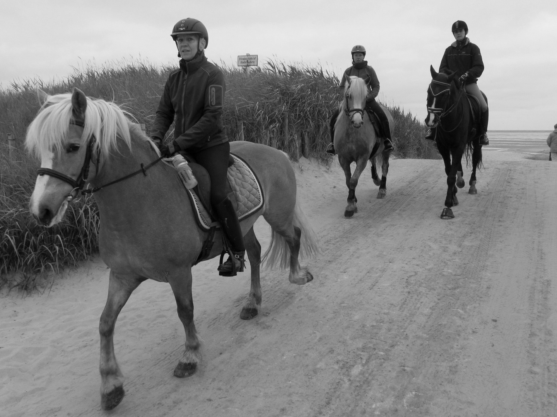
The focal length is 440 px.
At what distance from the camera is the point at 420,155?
16909 millimetres

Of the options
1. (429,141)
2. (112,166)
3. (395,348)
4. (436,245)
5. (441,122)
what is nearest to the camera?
(112,166)

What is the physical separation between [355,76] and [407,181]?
3332mm

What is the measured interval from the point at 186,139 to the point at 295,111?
6916 mm

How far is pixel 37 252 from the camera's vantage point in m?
5.21

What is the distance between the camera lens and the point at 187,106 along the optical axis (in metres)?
3.62

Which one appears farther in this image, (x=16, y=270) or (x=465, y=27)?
(x=465, y=27)

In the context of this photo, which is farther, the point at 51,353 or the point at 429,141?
the point at 429,141

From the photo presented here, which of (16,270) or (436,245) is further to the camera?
(436,245)

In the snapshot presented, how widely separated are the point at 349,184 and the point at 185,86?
522 cm

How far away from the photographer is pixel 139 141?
3246 mm

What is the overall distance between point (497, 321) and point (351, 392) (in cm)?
177

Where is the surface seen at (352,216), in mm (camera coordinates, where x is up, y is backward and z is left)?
(-143, -8017, -1324)

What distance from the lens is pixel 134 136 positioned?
3216mm

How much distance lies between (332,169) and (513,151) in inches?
729

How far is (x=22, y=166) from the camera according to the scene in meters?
6.11

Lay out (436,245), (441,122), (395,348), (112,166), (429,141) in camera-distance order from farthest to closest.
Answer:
(429,141)
(441,122)
(436,245)
(395,348)
(112,166)

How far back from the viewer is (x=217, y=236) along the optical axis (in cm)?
374

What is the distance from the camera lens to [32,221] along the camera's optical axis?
5.28 m

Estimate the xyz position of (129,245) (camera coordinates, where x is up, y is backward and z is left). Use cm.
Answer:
(-26, -310, 105)

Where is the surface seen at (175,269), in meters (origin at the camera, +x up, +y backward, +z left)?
(-0.45, -3.28, 0.76)

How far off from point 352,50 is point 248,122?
2467 millimetres

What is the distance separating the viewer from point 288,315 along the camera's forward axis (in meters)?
4.57
